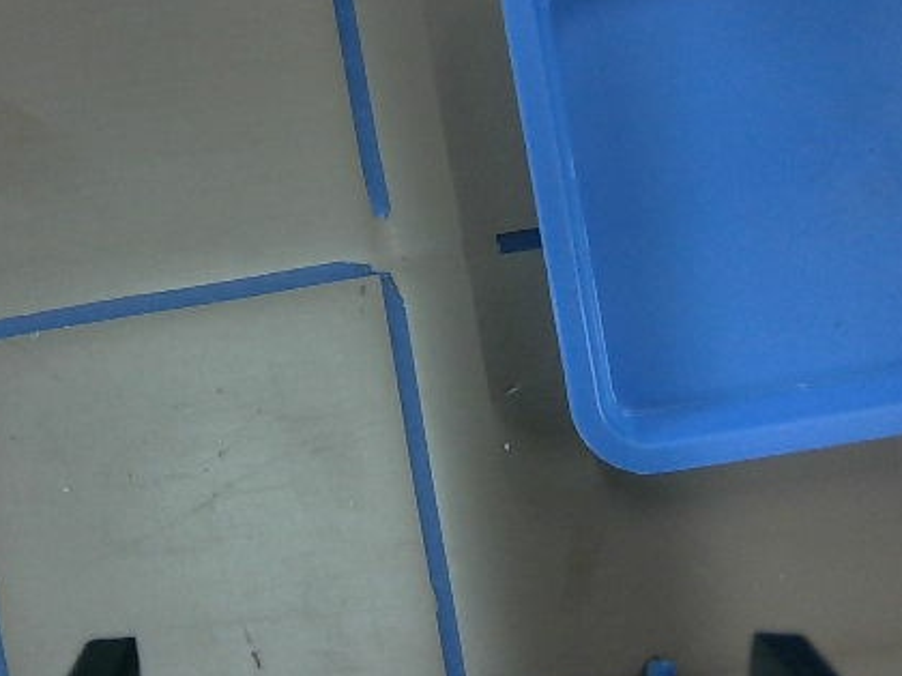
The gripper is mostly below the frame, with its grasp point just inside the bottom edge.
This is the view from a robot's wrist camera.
Q: in the gripper's own frame, how should the end effector translate to align with the blue tray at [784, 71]?
=> right: 187 mm and up: 126 mm
Question for the scene: gripper goes 200 mm ahead in its facing direction — is the blue tray still beyond it? Yes or no?
=> yes
